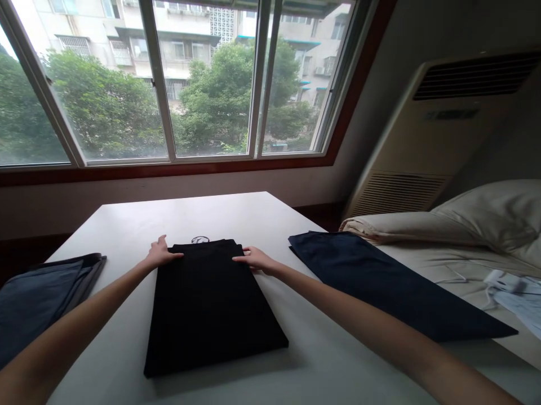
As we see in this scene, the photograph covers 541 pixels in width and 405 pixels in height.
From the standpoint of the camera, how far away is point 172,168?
1.413m

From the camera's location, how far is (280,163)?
2.014 metres

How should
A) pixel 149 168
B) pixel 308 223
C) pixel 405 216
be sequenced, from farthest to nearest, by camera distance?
pixel 405 216 → pixel 149 168 → pixel 308 223

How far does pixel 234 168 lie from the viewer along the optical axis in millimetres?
1822

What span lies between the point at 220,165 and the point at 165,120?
700 mm

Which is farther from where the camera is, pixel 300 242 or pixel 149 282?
pixel 300 242

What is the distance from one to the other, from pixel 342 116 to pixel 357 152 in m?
0.525

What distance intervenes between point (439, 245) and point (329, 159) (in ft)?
4.100

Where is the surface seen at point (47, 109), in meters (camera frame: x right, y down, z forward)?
(-1.338, -0.774, 0.715)

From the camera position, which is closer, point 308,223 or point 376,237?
point 308,223

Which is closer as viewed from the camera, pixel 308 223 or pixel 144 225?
pixel 144 225

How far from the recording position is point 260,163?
1876 millimetres

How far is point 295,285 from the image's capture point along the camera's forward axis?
355 millimetres

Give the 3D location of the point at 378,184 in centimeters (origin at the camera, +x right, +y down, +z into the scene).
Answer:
(90.7, -21.8, 194.8)

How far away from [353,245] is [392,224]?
923mm

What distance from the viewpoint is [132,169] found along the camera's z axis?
120.8 centimetres

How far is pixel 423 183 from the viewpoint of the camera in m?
1.954

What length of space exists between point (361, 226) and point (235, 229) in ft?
3.329

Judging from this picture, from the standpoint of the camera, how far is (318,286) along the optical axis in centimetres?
32.7

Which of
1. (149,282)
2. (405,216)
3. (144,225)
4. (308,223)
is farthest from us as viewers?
(405,216)

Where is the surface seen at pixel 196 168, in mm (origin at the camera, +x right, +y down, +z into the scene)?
(-714, -444, 1584)

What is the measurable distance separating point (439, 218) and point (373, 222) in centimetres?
44.0

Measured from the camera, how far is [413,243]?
1341 mm
